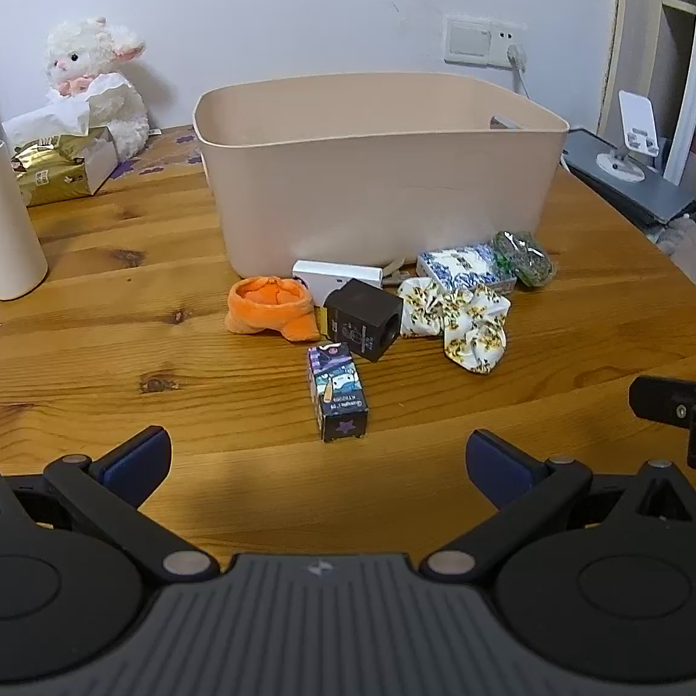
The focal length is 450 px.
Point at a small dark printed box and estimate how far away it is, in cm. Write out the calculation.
Location: (338, 392)
Edge pixels: (311, 397), (361, 386)
Apparent span = sqrt((361 - 311)^2 + (397 - 386)^2) = 51 px
Real span: about 2.7 cm
Distance = focal length * real span / apparent span = 450 * 2.7 / 51 = 23.8 cm
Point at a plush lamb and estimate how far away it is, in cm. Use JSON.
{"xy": [93, 75], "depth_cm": 49.5}
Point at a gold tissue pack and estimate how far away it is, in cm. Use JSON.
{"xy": [57, 172], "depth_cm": 46.1}
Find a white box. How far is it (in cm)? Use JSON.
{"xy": [338, 279], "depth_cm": 29.9}
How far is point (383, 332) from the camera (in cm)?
28.4
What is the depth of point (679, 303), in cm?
31.5
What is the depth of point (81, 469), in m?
0.089
